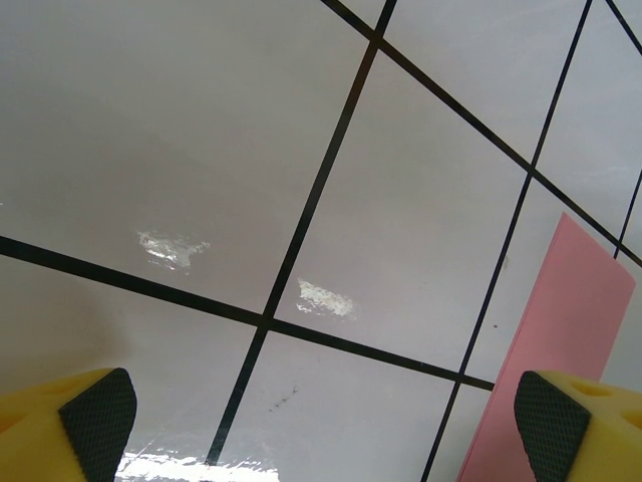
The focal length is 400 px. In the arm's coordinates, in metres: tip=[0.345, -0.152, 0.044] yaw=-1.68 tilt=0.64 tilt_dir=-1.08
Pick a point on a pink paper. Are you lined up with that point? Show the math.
Pink paper: pixel (583, 290)
Spot straight below the gripper: (263, 340)
Offset right in the image ≈ 0.189 m
Offset up in the image ≈ -0.007 m, ignoring height (the point only appears above the landing spot because of the viewpoint)
Image right, in the arm's axes = (cos(yaw), sin(yaw)) = (cos(-1.68), sin(-1.68)) = (-0.109, -0.994)
Image up, in the arm's axes = (-sin(yaw), cos(yaw)) = (0.994, -0.109)
Move = offset right × image right + offset up × image up = 0.189 × (-0.109, -0.994) + (-0.007) × (0.994, -0.109) = (-0.028, -0.187) m
New position = tip + move = (0.345, -0.152) + (-0.028, -0.187) = (0.317, -0.339) m
Length of the move = √((-0.028)² + (-0.187)²) = 0.189 m
Lined up (within 0.02 m)? 0.189 ≥ 0.02, so no
